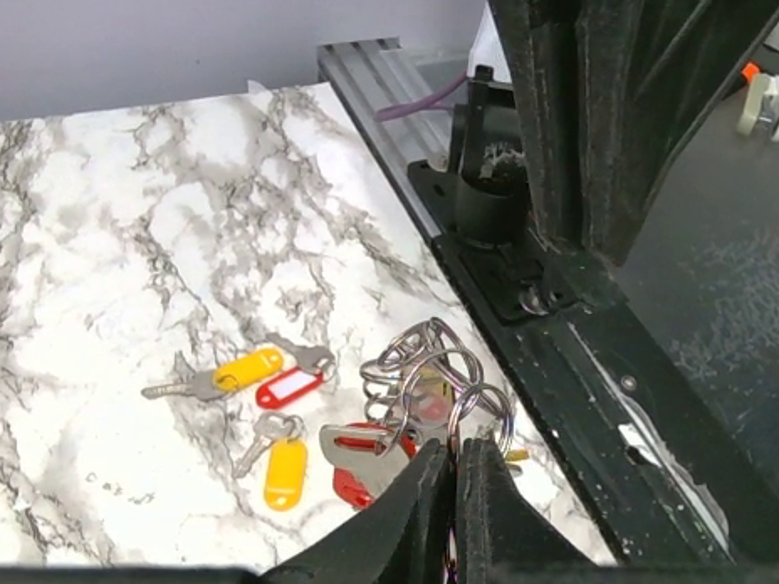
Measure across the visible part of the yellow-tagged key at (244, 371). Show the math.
Physical size ≈ 4.7 cm
Opposite edges: (215, 384), (281, 356)
Apparent size = √((281 − 215)² + (384 − 356)²) = 72 px
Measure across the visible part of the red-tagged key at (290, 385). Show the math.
Physical size ≈ 4.0 cm
Opposite edges: (259, 403), (311, 374)
Apparent size = √((311 − 259)² + (403 − 374)²) = 60 px
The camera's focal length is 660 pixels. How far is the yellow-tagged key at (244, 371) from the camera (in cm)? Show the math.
Distance from the camera = focal length × physical size ÷ apparent size = 660 × 4.7 ÷ 72 = 43.1 cm
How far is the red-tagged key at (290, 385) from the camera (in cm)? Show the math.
Distance from the camera = focal length × physical size ÷ apparent size = 660 × 4.0 ÷ 60 = 44.0 cm
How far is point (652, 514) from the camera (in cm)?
43.6
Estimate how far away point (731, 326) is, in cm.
55.0
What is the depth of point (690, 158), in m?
0.686
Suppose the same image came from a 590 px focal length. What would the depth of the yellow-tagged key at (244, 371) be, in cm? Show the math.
Distance from the camera = focal length × physical size ÷ apparent size = 590 × 4.7 ÷ 72 = 38.5 cm
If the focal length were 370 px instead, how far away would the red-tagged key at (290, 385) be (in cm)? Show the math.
Distance from the camera = focal length × physical size ÷ apparent size = 370 × 4.0 ÷ 60 = 24.7 cm
